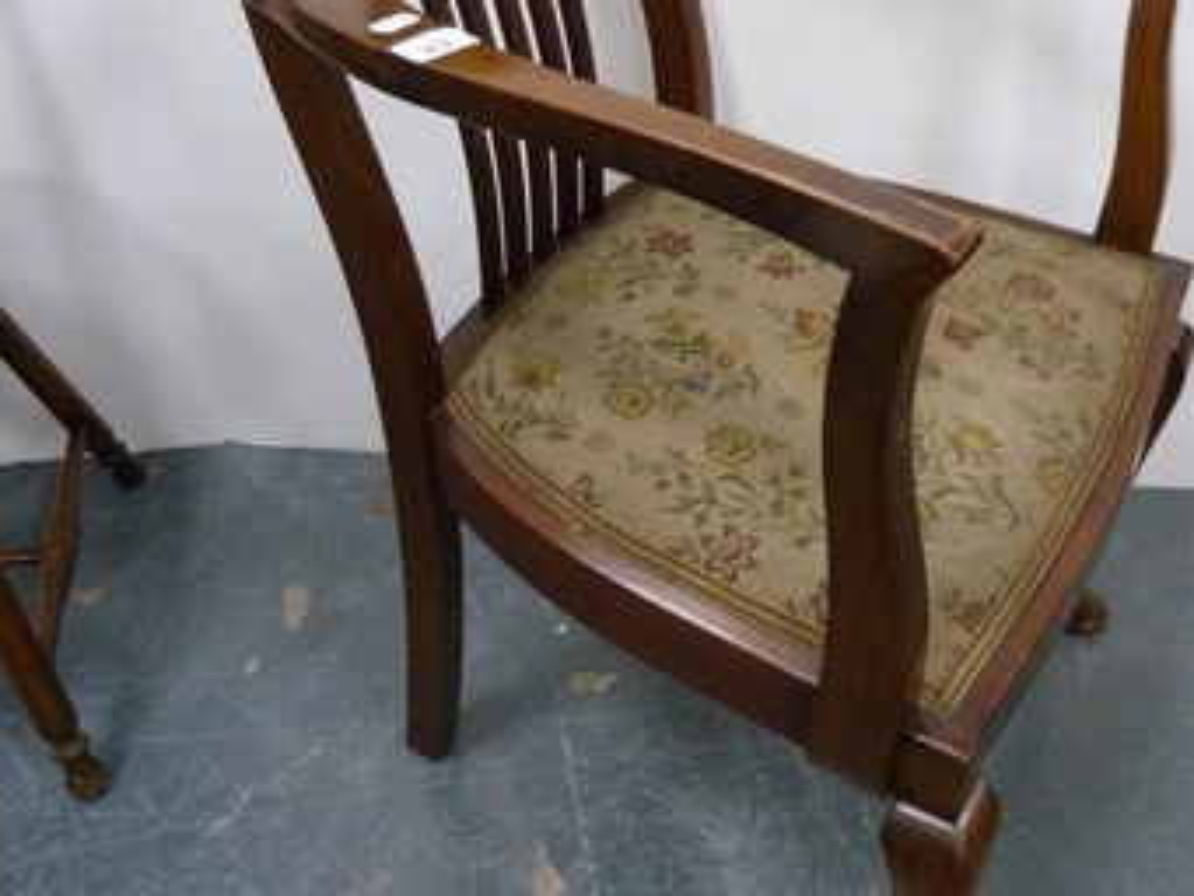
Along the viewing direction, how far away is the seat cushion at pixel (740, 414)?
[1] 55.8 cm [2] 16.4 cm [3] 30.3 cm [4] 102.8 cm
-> [4]
